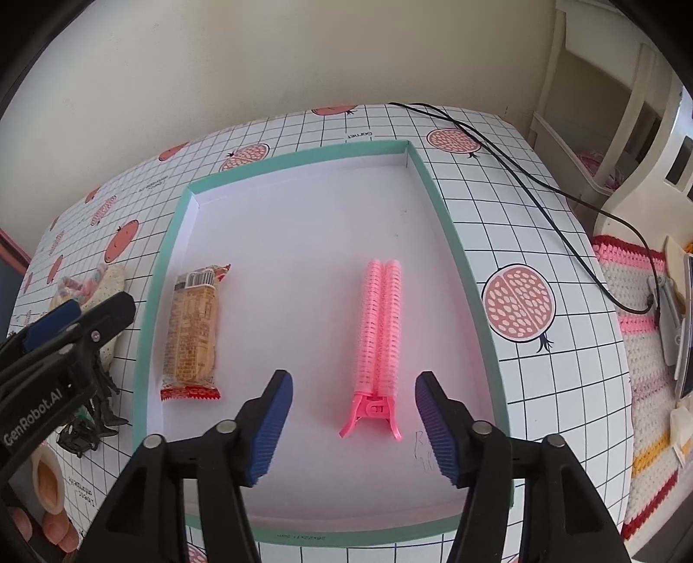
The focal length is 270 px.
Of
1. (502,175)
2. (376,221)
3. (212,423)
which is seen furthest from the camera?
(502,175)

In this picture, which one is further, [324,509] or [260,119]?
[260,119]

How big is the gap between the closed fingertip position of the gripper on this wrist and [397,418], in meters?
0.041

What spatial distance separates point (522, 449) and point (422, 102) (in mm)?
466

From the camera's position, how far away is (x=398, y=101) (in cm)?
33.6

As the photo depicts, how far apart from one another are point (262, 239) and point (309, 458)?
0.536 feet

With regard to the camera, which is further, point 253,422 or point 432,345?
point 432,345

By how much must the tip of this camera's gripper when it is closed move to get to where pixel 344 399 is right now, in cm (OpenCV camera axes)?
(-0.4, 1.9, 1.8)

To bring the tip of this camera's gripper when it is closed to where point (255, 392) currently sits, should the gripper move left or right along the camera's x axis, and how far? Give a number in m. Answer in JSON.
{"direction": "left", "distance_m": 0.060}

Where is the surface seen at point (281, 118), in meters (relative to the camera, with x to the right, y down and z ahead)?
(-0.098, -0.266, 0.309)

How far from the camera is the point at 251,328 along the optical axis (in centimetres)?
17.1

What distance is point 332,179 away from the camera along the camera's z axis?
0.225 m

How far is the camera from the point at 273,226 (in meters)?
0.207

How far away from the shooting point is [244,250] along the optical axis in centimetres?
20.0

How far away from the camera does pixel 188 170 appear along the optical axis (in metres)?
0.287

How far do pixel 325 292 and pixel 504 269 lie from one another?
13.5 centimetres

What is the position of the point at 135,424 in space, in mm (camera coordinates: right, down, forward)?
(-142, 81, 120)

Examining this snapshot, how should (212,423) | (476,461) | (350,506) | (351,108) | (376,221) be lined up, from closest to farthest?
(476,461) → (350,506) → (212,423) → (376,221) → (351,108)

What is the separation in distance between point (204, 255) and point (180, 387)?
115 millimetres

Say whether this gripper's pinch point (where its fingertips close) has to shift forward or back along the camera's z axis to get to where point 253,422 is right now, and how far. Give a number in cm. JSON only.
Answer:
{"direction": "back", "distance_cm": 5.2}

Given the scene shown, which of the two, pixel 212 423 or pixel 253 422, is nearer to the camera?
pixel 253 422

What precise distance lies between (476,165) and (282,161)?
0.199 metres

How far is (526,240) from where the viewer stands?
187mm

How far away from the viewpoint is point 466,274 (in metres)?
0.150

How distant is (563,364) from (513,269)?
0.084 metres

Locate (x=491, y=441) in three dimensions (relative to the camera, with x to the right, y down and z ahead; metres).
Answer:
(0.044, 0.043, 0.065)

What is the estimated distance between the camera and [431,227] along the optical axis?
7.56 inches
